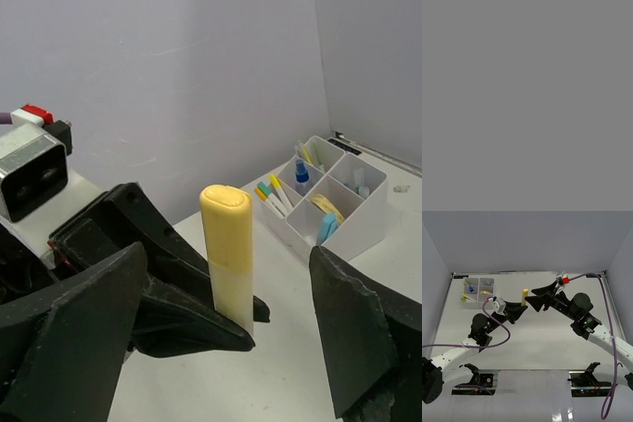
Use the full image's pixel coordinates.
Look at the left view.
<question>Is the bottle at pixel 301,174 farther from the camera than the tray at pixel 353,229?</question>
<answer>yep</answer>
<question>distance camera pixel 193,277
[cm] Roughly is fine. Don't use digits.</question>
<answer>twenty-three centimetres</answer>
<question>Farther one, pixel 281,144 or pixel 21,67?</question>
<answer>pixel 281,144</answer>
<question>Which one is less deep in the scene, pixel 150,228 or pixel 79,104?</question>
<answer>pixel 150,228</answer>
